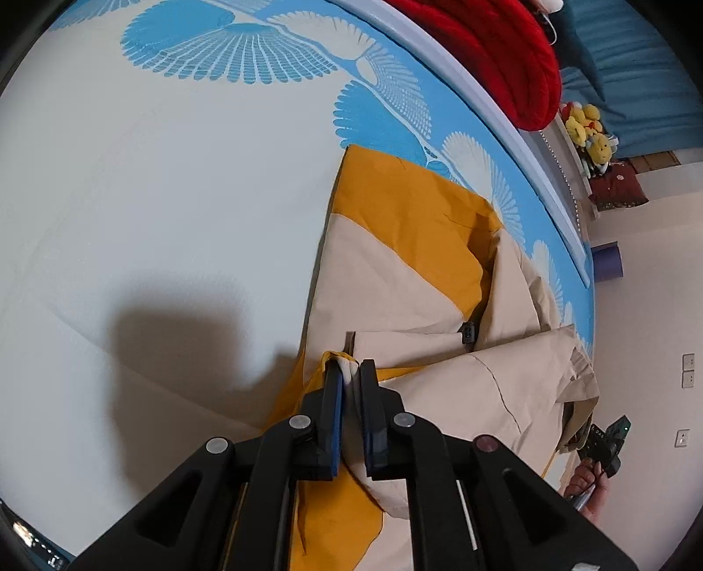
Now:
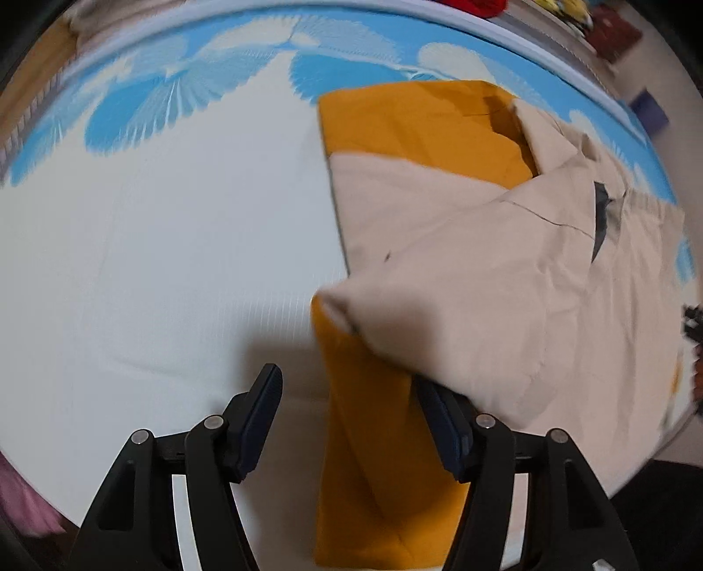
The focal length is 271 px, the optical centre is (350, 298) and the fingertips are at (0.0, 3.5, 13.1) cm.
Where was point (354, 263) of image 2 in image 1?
[316, 323]
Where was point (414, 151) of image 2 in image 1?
[405, 247]
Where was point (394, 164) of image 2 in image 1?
[384, 250]
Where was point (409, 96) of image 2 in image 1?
[423, 188]
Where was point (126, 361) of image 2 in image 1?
[63, 316]
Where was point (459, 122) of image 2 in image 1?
[448, 232]
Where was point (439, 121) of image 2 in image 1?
[436, 226]
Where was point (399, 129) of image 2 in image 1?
[404, 220]
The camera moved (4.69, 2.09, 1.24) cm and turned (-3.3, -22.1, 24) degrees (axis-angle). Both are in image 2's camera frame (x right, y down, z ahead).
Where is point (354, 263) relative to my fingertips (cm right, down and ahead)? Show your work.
Same point in image 1: (316, 323)
Lens distortion: small
Corrected for the turn = (316, 323) rotated by (3.3, 22.1, -24) degrees = (430, 298)
Shift in x = 430 - 354 = 76 px
Pixels from centre = 430 - 350 = 80 px
Depth = (focal length · move right - pixels from centre · move ahead) / shift = (271 · 4.69 - 80 · 1.24) / 76 = (1270.99 - 99.2) / 76 = 1171.79 / 76 = 15.4 cm
Right of the camera = (x - centre x) · depth / focal length = (354 - 350) · 15.4 / 271 = 0.2 cm
Down from the camera = (y - centre y) · depth / focal length = (263 - 298) · 15.4 / 271 = -2.0 cm
From the fingertips = (right, down, depth) - fingertips = (0.2, -2.0, 15.4) - (0.0, 3.5, 13.1) = (0.2, -5.5, 2.3) cm
Is that point where the fingertips would close? no
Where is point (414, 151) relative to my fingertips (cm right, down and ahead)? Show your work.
Same point in image 1: (405, 247)
Lens distortion: too large to triangulate
Depth by eye ≈ 16.3 cm
Right of the camera ≈ 4.4 cm
Down from the camera ≈ -10.1 cm
From the fingertips = (right, down, depth) - fingertips = (4.4, -10.1, 16.3) - (0.0, 3.5, 13.1) = (4.4, -13.6, 3.2) cm
Is that point where the fingertips would close? no
